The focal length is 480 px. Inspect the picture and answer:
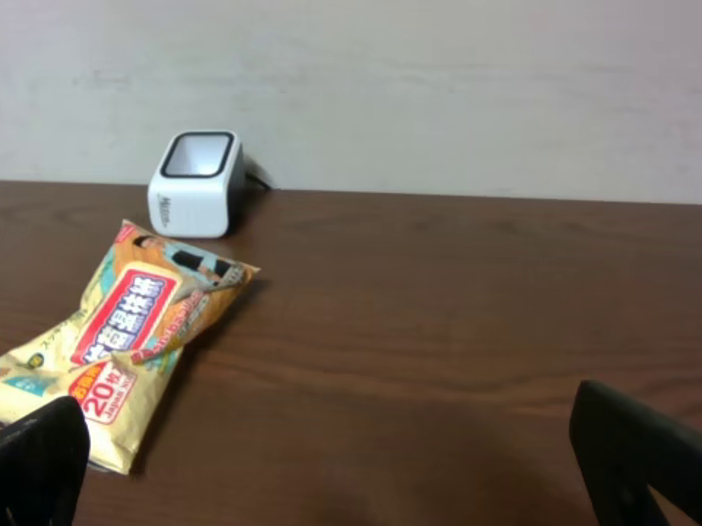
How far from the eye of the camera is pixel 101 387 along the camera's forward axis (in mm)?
270

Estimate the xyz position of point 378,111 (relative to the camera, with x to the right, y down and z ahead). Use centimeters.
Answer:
(3.0, -17.5, 55.1)

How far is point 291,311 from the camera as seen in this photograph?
39.8cm

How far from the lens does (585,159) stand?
55.2 cm

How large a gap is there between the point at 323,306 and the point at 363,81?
278 millimetres

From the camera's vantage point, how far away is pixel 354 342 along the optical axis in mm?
365

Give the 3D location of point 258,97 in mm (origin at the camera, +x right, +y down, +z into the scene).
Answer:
(-112, -198, 559)

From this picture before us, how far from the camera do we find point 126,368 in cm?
28.3

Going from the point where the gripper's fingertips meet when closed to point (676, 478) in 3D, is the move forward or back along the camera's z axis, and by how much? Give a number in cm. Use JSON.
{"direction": "back", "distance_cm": 2.2}

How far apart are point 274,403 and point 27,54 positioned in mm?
566

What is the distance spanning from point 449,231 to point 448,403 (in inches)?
9.46

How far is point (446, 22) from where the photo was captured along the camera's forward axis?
49.7 centimetres

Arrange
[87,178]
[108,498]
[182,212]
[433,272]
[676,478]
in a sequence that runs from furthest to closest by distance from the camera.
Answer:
[87,178]
[182,212]
[433,272]
[108,498]
[676,478]

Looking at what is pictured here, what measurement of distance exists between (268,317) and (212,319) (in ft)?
0.174

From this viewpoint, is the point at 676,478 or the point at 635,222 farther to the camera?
the point at 635,222

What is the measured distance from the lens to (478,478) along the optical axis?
0.268 meters

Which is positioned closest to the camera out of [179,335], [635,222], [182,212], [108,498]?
[108,498]

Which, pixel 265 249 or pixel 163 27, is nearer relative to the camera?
pixel 265 249

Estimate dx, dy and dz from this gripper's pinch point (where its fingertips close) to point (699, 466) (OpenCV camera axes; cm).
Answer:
(5.5, -0.6, -2.5)

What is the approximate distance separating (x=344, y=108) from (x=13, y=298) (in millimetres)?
396

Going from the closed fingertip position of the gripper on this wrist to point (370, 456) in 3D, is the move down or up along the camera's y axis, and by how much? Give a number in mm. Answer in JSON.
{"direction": "down", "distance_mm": 79}

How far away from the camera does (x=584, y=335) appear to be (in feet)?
1.210

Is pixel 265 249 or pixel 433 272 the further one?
pixel 265 249

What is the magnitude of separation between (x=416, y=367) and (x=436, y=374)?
0.015m

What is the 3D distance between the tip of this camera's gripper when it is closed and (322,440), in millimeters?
208

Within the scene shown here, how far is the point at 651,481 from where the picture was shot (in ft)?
0.258

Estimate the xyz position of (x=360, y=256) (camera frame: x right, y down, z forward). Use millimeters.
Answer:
(8, -7, 472)
